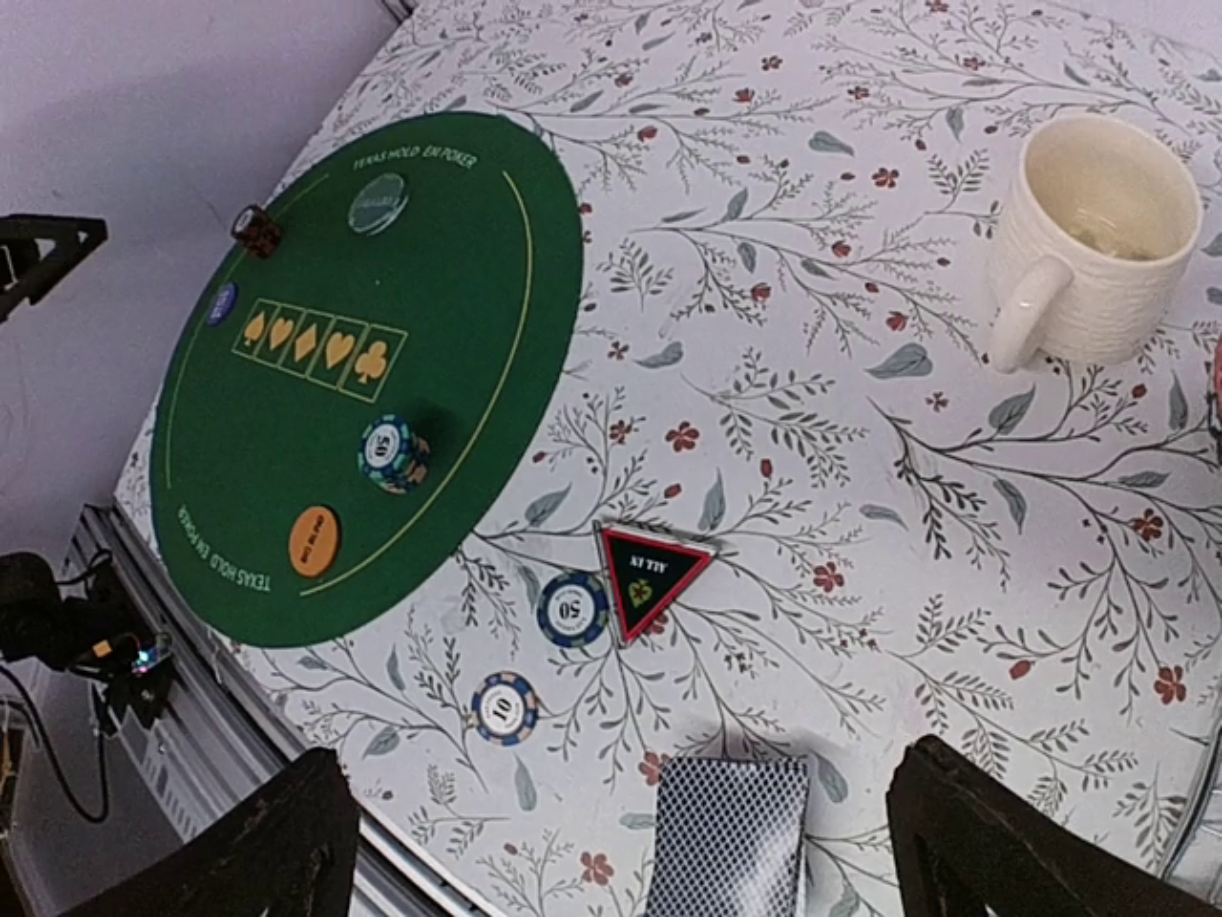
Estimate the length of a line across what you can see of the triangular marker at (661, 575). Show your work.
Real size ≈ 4.9 cm
Opposite edges: (611, 586), (706, 566)
Apparent size = √((706 − 611)² + (586 − 566)²) = 97 px
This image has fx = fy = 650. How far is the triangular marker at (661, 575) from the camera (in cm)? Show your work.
Depth = focal length × real size / apparent size = 650 × 4.9 / 97 = 32.8 cm
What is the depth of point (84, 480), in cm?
58.2
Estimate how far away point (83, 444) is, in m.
0.57
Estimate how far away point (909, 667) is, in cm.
26.0
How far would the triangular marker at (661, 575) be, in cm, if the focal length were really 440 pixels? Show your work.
Depth = focal length × real size / apparent size = 440 × 4.9 / 97 = 22.2 cm
